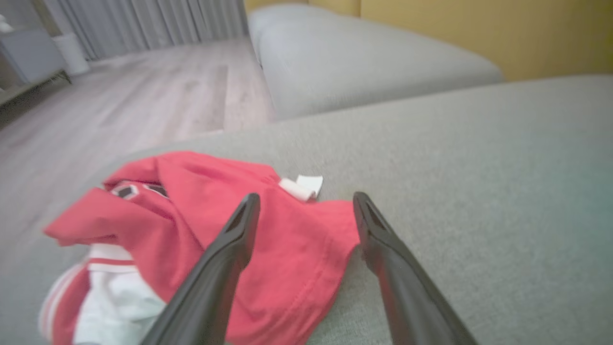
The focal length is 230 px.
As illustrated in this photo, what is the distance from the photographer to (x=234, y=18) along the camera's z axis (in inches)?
115.69

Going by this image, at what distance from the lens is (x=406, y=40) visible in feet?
2.358

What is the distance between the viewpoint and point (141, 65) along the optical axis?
7.580ft

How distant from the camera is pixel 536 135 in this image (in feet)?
0.849

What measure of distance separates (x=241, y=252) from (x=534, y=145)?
325mm

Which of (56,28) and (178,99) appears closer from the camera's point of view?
(178,99)

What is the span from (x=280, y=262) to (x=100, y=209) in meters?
0.122

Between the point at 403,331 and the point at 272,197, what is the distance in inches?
4.92

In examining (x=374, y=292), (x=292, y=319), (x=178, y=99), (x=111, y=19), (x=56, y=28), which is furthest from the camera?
(x=111, y=19)

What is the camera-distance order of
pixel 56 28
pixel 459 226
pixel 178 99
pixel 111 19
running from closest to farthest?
pixel 459 226, pixel 178 99, pixel 56 28, pixel 111 19

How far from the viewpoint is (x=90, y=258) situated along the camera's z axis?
0.494 ft

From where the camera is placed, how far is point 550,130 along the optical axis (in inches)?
10.43

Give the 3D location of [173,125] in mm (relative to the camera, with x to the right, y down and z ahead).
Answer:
(-716, -310, 1234)

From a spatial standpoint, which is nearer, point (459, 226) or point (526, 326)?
point (526, 326)

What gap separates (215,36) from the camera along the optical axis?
118.00 inches

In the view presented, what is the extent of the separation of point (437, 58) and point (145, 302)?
75.0 centimetres

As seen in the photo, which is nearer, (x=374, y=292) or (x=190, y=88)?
(x=374, y=292)

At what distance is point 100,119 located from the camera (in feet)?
4.492

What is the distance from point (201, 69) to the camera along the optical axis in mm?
1991

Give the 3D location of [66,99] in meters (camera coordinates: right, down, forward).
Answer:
(-1.882, -0.652, 1.722)

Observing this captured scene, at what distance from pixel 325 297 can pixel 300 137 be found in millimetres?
214

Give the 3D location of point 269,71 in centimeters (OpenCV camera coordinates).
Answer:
(-15.0, -45.2, 93.4)

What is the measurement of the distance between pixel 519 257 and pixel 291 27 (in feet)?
3.954
